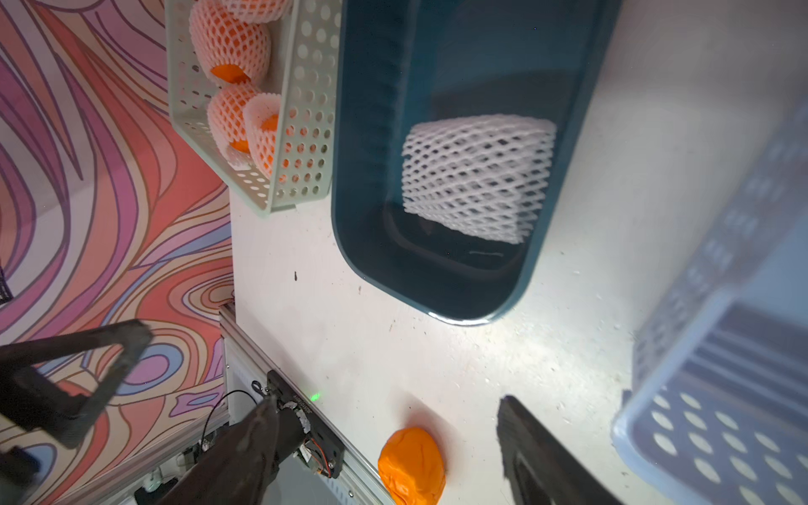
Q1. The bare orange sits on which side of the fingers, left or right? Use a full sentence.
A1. To center on the bare orange, the arm must translate right.

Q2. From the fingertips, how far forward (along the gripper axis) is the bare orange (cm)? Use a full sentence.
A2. For the fingertips to be even with the bare orange, the arm must advance 10.5 cm.

